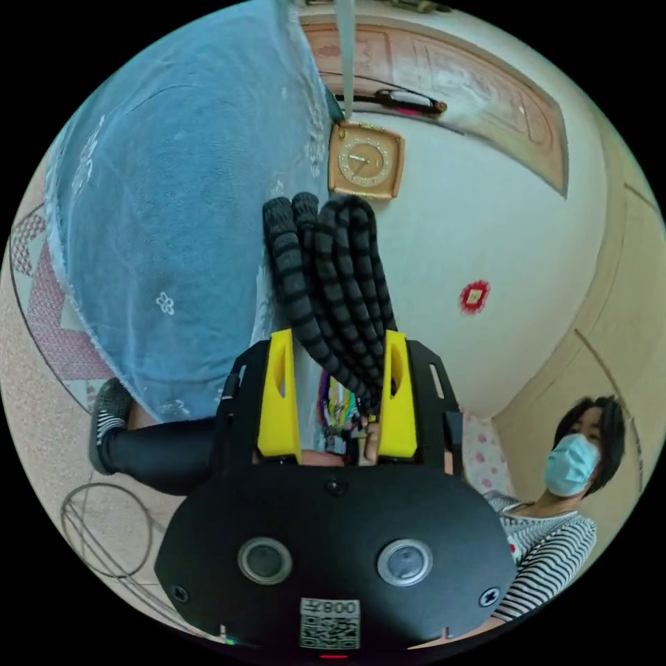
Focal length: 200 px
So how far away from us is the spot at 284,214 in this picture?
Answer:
about 225 mm
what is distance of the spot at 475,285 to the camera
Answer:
about 1375 mm
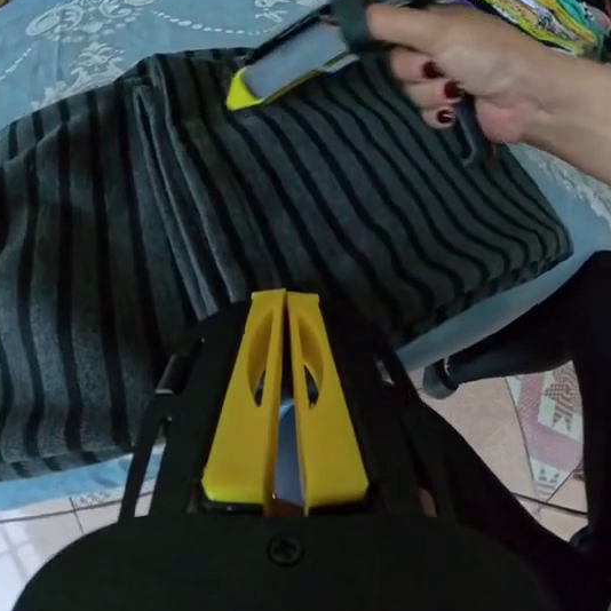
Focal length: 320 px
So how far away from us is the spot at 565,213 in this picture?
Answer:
about 434 mm
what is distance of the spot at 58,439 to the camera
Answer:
about 164 mm
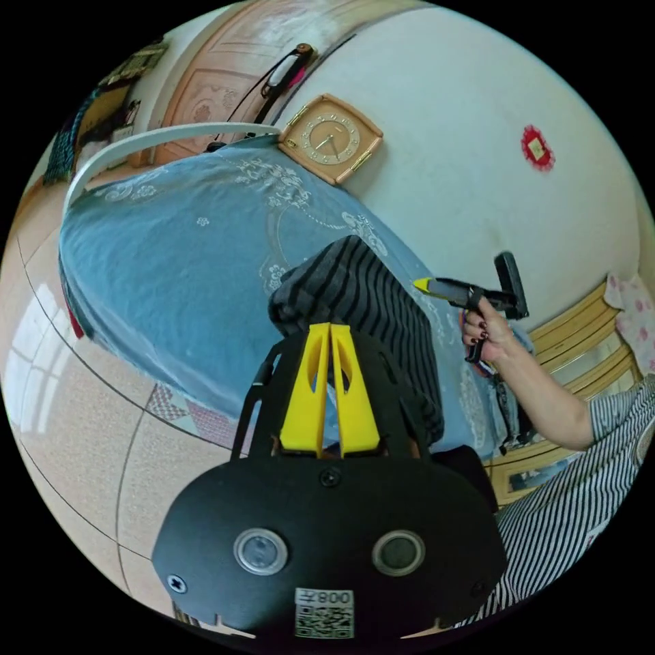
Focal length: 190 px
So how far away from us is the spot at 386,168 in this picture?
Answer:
about 853 mm
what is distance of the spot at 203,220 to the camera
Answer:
about 309 mm
